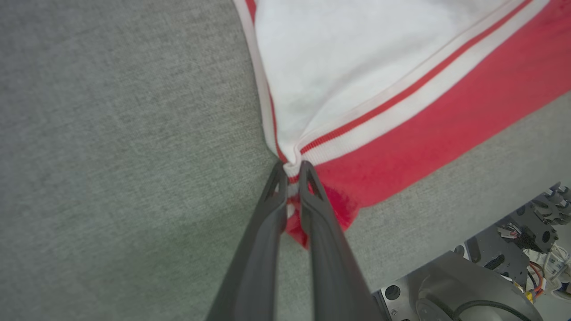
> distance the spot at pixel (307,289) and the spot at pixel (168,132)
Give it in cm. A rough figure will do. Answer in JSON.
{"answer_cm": 11}
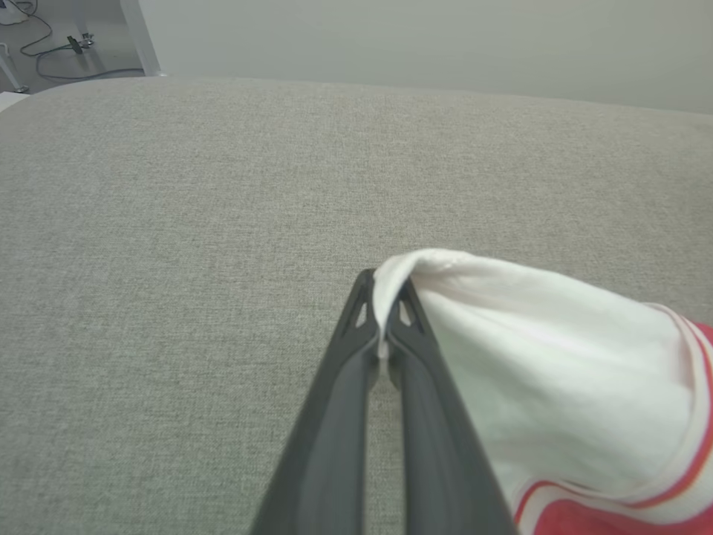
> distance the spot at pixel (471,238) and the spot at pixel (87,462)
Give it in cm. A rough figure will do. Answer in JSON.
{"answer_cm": 21}
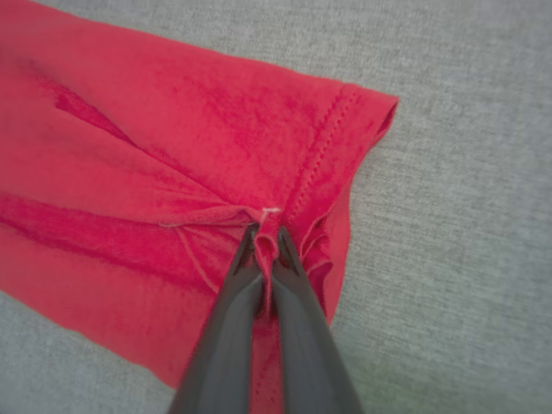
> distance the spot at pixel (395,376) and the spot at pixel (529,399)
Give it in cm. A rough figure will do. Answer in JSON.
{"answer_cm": 4}
